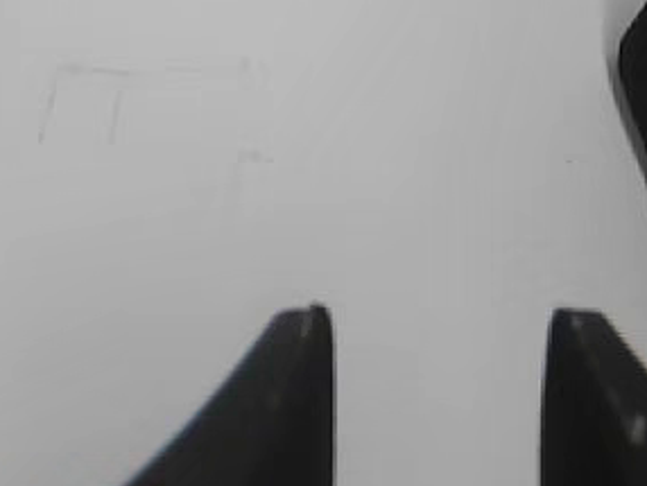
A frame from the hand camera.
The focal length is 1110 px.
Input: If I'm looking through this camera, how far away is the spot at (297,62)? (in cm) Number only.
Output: 47.8
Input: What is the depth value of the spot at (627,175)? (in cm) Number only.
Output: 45.5
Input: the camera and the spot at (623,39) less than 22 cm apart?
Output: No.
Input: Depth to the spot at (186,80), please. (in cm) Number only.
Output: 46.8
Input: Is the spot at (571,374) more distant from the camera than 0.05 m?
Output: Yes.
